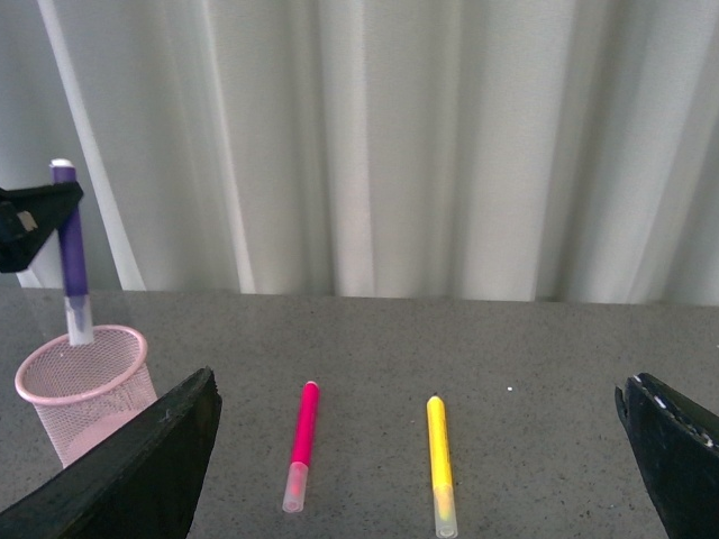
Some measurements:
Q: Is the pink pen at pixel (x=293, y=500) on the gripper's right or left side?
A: left
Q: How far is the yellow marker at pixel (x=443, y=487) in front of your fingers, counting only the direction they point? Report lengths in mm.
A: 180 millimeters
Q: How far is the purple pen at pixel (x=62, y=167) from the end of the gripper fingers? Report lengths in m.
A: 0.328 meters
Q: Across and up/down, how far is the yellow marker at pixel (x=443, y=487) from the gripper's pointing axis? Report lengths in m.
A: right: 0.048 meters; down: 0.262 meters
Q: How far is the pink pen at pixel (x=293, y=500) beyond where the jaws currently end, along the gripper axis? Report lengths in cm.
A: 17.3 centimeters
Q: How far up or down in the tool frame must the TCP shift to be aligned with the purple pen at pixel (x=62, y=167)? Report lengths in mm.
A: down: 34 millimeters
